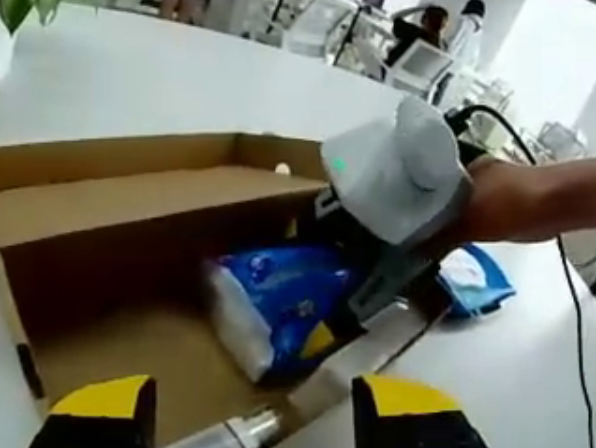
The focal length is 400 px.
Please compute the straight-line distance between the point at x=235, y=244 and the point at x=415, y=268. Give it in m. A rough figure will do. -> 0.14
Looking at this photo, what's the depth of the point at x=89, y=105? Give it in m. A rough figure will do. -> 0.46
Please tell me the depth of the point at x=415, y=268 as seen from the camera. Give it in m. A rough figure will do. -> 0.25
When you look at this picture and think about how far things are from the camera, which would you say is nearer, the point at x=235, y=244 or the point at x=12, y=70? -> point at x=235, y=244
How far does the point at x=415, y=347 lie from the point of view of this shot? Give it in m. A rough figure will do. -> 0.37
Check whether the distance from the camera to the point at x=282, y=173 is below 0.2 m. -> no
